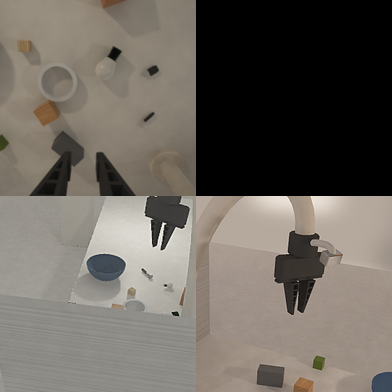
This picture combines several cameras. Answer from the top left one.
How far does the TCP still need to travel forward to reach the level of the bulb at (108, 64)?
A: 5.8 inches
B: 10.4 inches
B

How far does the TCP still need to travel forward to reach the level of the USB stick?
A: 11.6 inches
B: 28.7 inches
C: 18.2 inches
A

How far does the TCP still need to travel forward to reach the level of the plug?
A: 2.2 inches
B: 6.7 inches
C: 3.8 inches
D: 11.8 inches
D

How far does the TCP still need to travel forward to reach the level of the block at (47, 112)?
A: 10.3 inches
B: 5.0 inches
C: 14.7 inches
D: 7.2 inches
A

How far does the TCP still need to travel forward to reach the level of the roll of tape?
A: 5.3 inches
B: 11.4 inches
B

